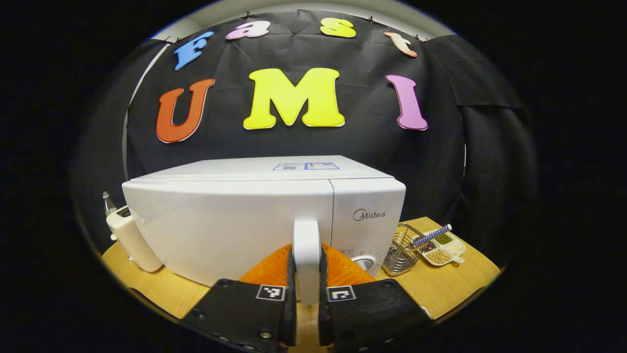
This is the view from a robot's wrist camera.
(1) Estimate how far the vertical door handle at 306,245 lies from the striped stick at 431,236 in the physical scene. (Unit: centimeters) No need to be exact.
Solution: 23
(2) How far back from the lens is the striped stick at 431,236? (Unit: centimeters) No need to be exact.
Solution: 19
(3) please estimate depth for pixel 186,222
(Unit: centimeters) No need to be exact.
Solution: 12
(4) Which is the far one, the vertical door handle at 306,245 or pixel 238,93?
Solution: pixel 238,93
(5) I'm checking: pixel 355,293 further than 4 centimeters from the camera? (yes/no)
Solution: Yes
